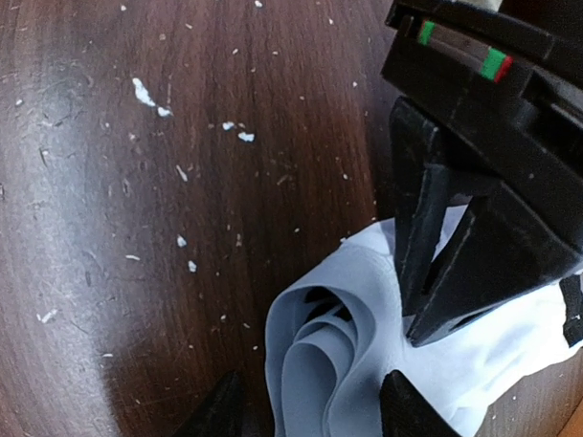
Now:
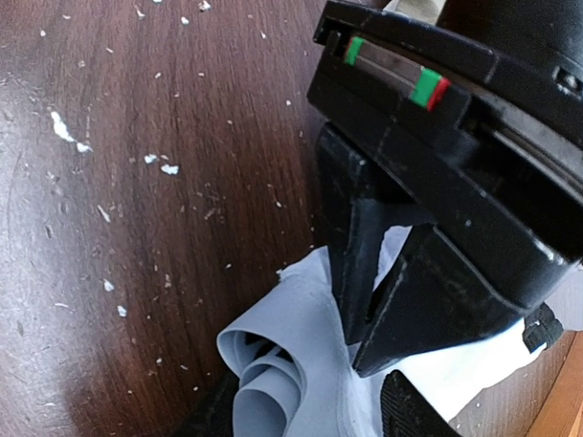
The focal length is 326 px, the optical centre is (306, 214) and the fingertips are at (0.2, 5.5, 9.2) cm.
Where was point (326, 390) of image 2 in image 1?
[379, 356]
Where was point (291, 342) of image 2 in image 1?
[355, 302]
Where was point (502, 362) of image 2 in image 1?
[543, 353]
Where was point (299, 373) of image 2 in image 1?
[356, 331]
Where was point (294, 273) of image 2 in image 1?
[357, 242]
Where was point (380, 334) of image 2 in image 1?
[441, 294]
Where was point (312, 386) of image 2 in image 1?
[366, 348]
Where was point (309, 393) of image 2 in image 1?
[362, 355]
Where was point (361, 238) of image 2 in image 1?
[430, 201]
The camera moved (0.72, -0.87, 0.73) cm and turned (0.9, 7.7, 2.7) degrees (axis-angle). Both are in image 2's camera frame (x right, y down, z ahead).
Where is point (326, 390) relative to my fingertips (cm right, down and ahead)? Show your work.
Same point in image 1: (379, 356)
Lens distortion: too large to triangulate
Estimated depth ≈ 8.7 cm
Right of the camera ≈ 0.6 cm
Down from the camera ≈ 5.3 cm
From the fingertips = (right, down, depth) - fingertips = (0.6, 5.3, 8.7) - (0.2, 5.5, 9.2) = (0.4, -0.2, -0.5) cm
Between the fingers? yes
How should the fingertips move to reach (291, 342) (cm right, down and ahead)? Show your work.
Same point in image 1: (355, 302)
Lens distortion: too large to triangulate
Estimated depth ≈ 8.5 cm
Right of the camera ≈ -0.4 cm
Down from the camera ≈ 3.5 cm
From the fingertips = (right, down, depth) - fingertips = (-0.4, 3.5, 8.5) - (0.2, 5.5, 9.2) = (-0.6, -2.0, -0.7) cm
Between the fingers? no
